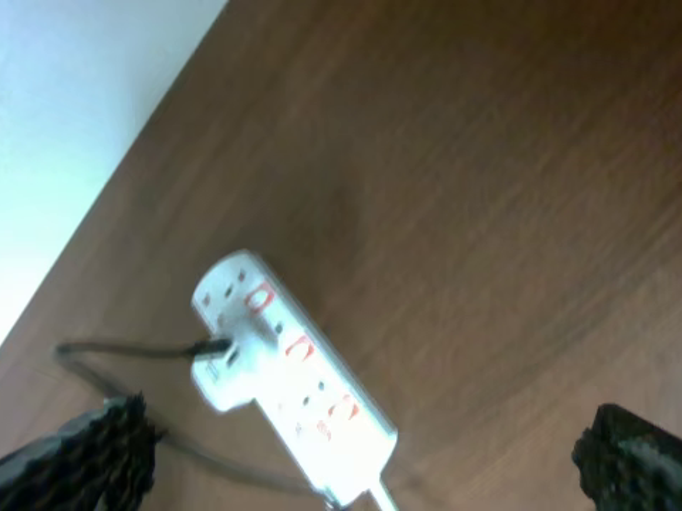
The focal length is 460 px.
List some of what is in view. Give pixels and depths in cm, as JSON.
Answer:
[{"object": "socket", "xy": [294, 376], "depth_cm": 34.0}, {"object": "white plug adapter", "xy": [219, 365], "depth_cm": 33.3}]

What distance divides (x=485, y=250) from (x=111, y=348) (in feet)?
1.260

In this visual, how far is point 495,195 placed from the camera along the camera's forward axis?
1.006 ft

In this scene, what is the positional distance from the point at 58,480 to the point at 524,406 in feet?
0.903

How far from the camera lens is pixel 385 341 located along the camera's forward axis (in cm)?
33.5

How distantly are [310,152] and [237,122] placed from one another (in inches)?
3.42

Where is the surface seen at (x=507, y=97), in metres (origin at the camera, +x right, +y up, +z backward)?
(0.115, 0.109, -0.308)

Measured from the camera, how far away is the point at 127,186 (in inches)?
19.25

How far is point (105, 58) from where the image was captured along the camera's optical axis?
16.47 inches

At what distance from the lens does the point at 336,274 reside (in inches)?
14.18

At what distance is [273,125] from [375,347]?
0.209m

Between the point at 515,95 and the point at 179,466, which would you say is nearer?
the point at 515,95

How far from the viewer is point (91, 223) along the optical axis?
1.679 feet

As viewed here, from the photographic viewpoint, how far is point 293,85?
1.305 feet

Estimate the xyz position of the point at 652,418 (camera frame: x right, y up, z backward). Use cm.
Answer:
(18.1, -9.4, -25.3)

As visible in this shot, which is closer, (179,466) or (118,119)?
(179,466)

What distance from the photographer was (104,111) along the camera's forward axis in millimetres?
452

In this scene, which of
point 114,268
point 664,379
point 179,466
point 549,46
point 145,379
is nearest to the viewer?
point 664,379
